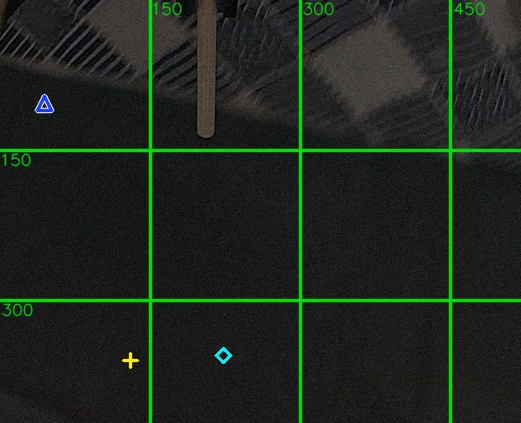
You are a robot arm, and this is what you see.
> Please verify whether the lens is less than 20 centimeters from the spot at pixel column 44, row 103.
No.
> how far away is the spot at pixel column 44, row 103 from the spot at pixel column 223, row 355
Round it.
30 centimeters.
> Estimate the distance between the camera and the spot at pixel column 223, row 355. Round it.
32 centimeters.
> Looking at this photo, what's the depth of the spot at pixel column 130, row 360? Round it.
31 centimeters.
